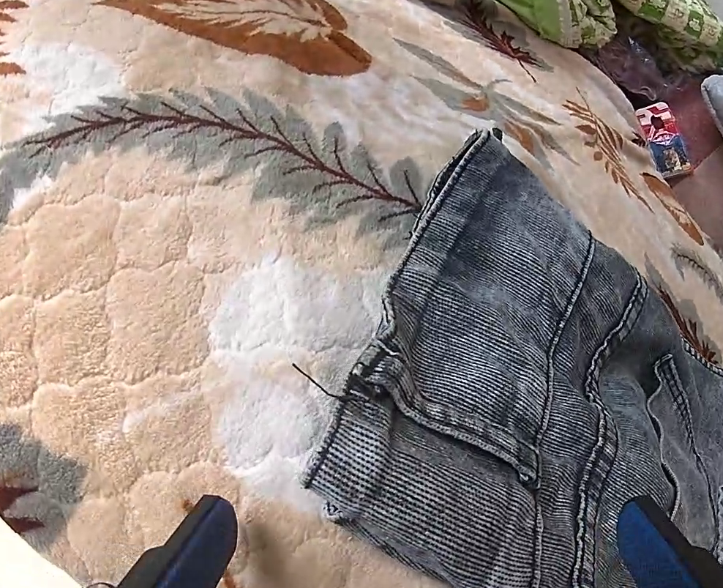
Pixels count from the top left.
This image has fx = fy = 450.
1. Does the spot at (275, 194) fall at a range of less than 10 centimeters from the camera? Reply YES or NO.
NO
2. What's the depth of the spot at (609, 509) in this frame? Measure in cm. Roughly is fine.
I'd say 13 centimeters.
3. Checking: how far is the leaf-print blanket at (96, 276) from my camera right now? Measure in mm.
I'd estimate 129 millimeters.
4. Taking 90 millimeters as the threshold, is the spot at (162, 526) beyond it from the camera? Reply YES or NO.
YES
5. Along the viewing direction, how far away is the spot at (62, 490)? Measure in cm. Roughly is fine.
About 10 centimeters from the camera.
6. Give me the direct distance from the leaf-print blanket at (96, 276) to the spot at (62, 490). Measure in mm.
Somewhere around 67 millimeters.
